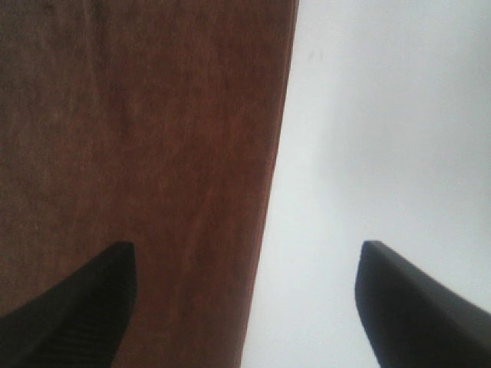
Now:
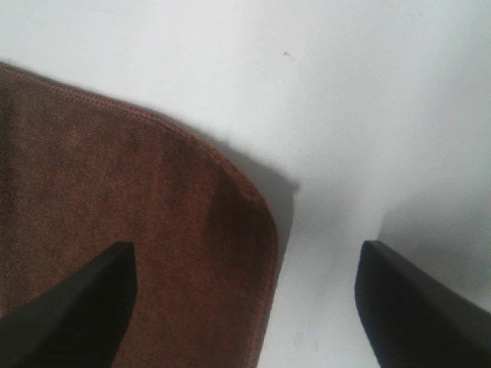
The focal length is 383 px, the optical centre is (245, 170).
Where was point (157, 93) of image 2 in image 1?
out of view
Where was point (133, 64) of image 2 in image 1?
out of view
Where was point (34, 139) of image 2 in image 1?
out of view
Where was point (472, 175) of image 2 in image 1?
out of view
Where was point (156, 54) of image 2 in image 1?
out of view
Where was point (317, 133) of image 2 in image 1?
out of view
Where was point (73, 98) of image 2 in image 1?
out of view
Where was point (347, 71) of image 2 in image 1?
out of view
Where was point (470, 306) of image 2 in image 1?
on the gripper
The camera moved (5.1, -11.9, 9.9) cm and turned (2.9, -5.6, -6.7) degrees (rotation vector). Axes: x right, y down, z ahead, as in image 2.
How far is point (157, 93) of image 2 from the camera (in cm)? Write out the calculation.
In image 1: out of view, so can't triangulate
Estimated depth ≈ 15.5 cm
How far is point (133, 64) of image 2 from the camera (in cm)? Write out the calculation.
In image 1: out of view, so can't triangulate
Estimated depth ≈ 15.8 cm
